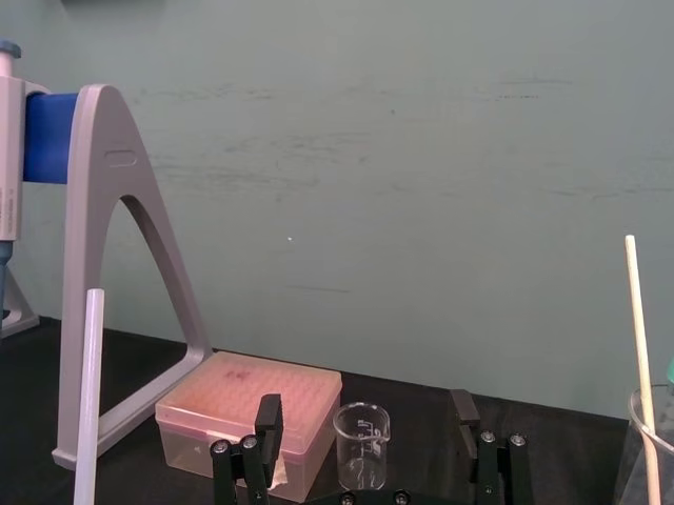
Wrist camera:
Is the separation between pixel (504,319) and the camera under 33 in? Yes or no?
Yes.
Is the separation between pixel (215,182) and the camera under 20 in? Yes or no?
No.
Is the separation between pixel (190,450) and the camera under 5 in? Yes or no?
No.
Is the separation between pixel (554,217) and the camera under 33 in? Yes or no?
Yes.
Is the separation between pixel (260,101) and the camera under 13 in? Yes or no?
No.
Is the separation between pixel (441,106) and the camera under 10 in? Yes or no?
No.
